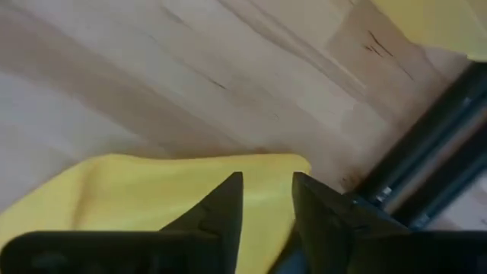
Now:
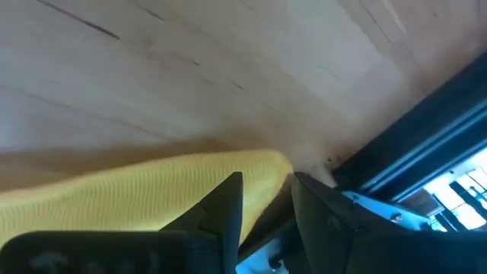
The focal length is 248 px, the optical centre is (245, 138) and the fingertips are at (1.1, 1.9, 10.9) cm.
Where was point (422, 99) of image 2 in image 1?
[403, 136]
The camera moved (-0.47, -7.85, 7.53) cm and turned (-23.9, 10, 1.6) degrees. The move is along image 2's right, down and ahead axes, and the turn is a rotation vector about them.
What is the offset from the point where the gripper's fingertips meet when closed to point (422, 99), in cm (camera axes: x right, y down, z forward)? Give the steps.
Match in image 1: (403, 136)
Lens distortion: small
Corrected for the turn = (403, 136) rotated by (23.9, -10, -1.6) degrees = (357, 27)
Parallax in y = 27 - 99 = -72 px
Pixels from centre = 27 - 138 = -111 px
Depth = (focal length * move down - pixels from centre * move ahead) / parallax = (248 * (-7.85) - (-111) * 7.53) / (-72) = (-1946.8 - (-835.83)) / (-72) = -1110.97 / (-72) = 15.4 cm
Right of the camera: about 11.2 cm
Down from the camera: about -2.5 cm
From the fingertips = (right, down, depth) - fingertips = (11.2, -2.5, 15.4) - (1.1, 1.9, 10.9) = (10.1, -4.4, 4.5) cm
Between the fingers? no
